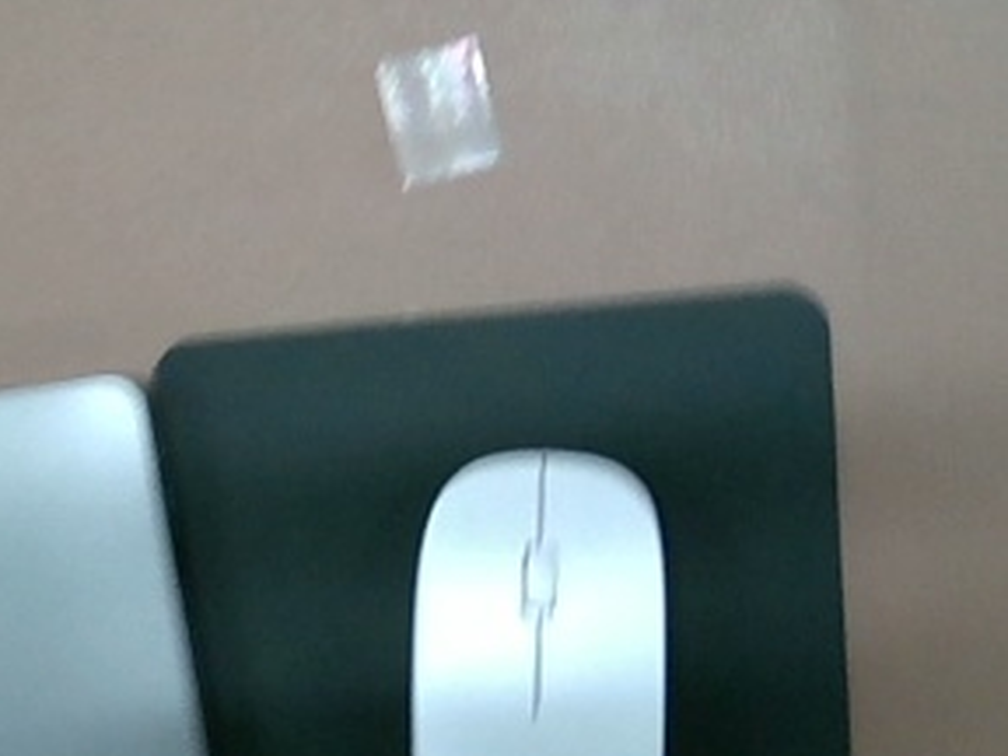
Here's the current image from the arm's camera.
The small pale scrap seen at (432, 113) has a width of 2.4 centimeters.
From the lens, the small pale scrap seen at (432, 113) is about 31.7 centimeters away.
